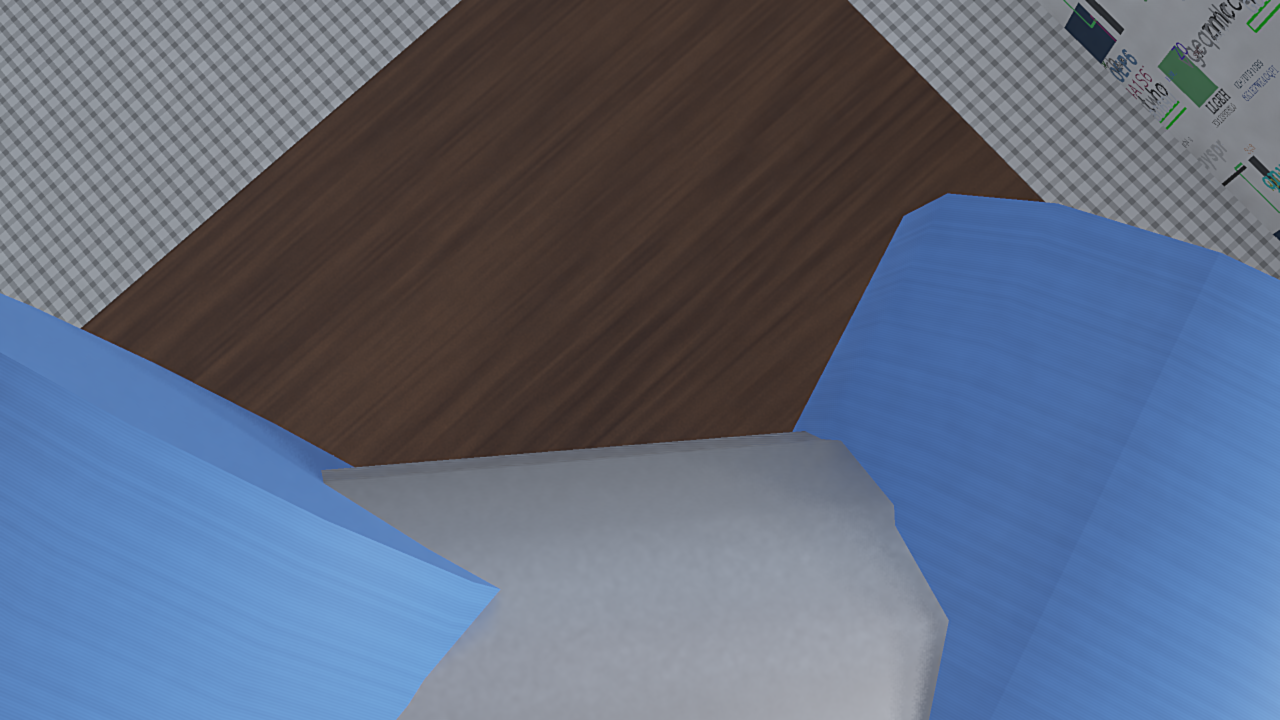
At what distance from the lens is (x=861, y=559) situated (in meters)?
0.187

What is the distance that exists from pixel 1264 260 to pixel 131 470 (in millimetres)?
1186

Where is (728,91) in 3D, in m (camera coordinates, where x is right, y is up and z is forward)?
(0.039, 0.117, 0.616)

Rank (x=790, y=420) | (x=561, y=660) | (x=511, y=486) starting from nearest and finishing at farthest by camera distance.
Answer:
(x=561, y=660) → (x=511, y=486) → (x=790, y=420)

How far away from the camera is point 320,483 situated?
0.625 feet

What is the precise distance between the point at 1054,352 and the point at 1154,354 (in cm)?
1.3

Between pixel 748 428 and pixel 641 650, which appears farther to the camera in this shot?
pixel 748 428

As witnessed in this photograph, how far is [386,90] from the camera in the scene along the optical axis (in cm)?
62.9

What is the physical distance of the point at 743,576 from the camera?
0.602 feet

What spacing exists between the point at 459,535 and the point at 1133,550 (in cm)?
8.6

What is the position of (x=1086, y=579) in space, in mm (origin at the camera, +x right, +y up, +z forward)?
(56, -28, 178)

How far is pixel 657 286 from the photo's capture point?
606mm

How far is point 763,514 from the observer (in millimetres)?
190

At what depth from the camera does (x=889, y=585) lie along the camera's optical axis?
0.186 meters

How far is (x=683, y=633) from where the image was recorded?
0.178 metres

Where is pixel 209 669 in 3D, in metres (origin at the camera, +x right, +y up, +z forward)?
(-0.046, -0.033, 0.152)

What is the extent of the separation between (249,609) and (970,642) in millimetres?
90

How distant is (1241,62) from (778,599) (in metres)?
0.979

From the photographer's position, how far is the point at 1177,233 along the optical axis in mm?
1190

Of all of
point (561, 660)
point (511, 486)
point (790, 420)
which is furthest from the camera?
point (790, 420)

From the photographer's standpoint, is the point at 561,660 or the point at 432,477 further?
the point at 432,477
